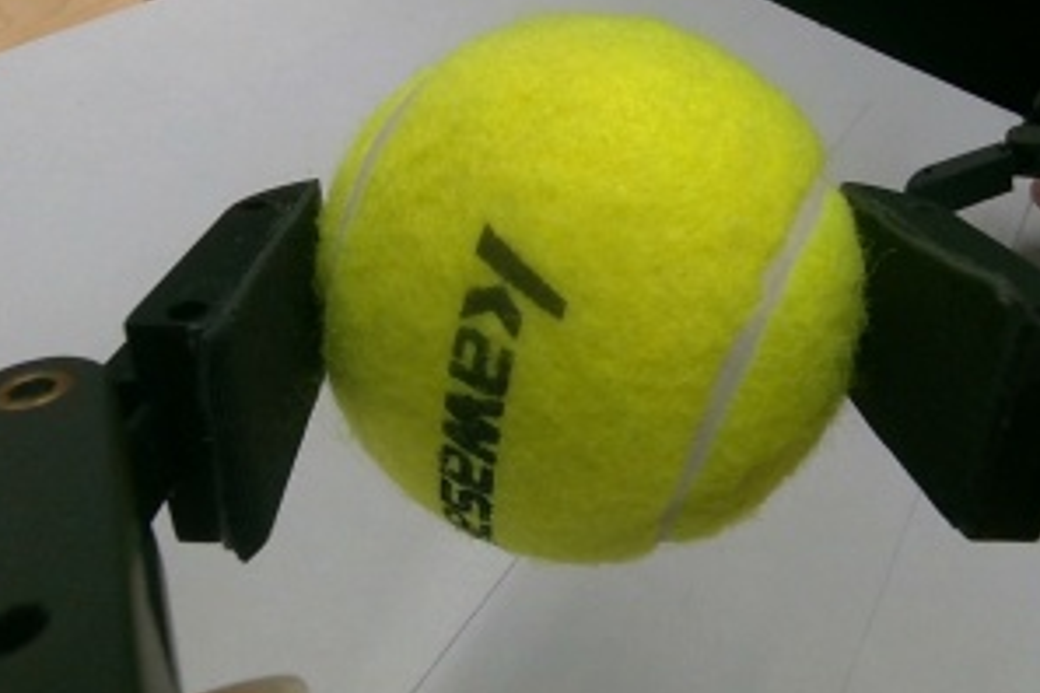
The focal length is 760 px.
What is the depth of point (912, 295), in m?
0.090
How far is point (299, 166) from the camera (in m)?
0.307
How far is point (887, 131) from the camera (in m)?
0.396
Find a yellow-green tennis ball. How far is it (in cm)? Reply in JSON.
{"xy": [593, 264], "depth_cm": 7.6}
